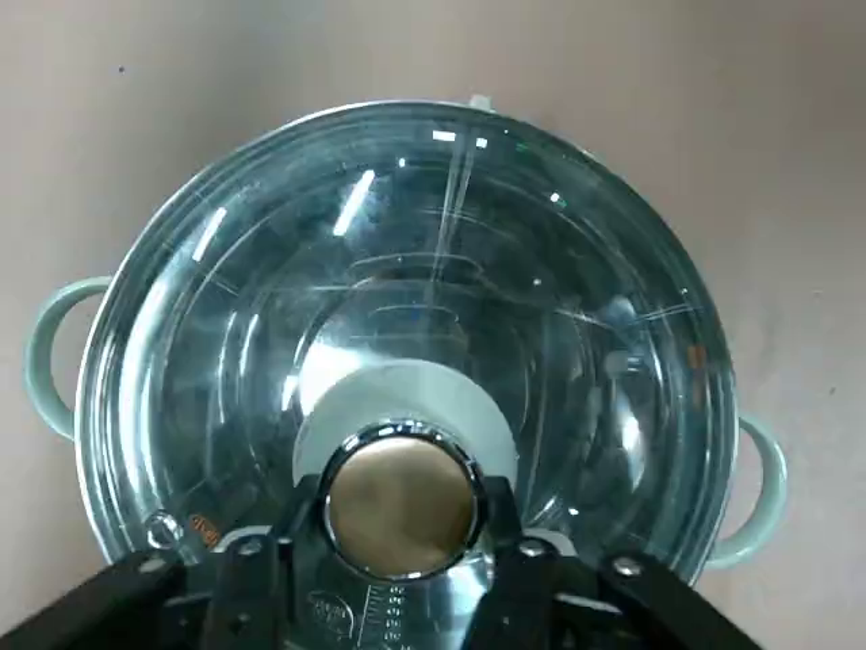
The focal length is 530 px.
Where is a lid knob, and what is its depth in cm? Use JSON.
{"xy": [402, 490], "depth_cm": 13.1}
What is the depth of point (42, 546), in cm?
32.2
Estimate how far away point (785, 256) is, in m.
0.325
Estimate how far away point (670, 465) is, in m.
0.187
